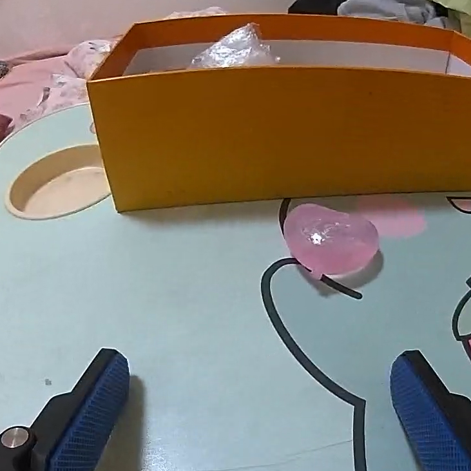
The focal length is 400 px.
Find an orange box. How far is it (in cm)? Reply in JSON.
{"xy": [318, 135], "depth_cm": 16.9}
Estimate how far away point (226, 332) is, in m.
0.135
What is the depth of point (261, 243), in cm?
16.8
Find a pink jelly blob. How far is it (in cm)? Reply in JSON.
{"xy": [329, 238], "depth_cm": 15.1}
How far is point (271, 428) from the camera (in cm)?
10.9
